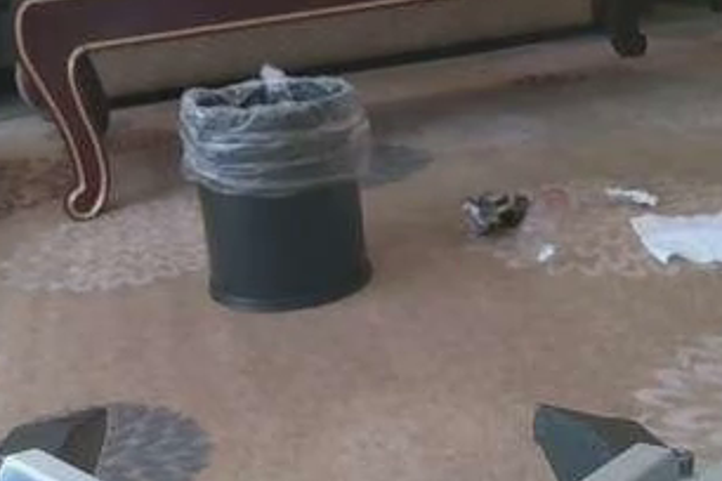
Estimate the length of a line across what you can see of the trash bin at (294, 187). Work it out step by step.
Actual size ≈ 19.7 cm
Opposite edges: (202, 197), (356, 181)
Size in pixels = √((356 - 202)² + (197 - 181)²) = 155 px
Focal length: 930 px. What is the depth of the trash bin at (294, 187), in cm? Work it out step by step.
Distance = focal length · actual size / size in pixels = 930 · 19.7 / 155 = 118.2 cm
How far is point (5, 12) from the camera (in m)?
3.129
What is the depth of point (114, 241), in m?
1.570
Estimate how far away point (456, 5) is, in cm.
288.6
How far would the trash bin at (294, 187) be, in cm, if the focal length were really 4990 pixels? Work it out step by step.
Distance = focal length · actual size / size in pixels = 4990 · 19.7 / 155 = 634.2 cm
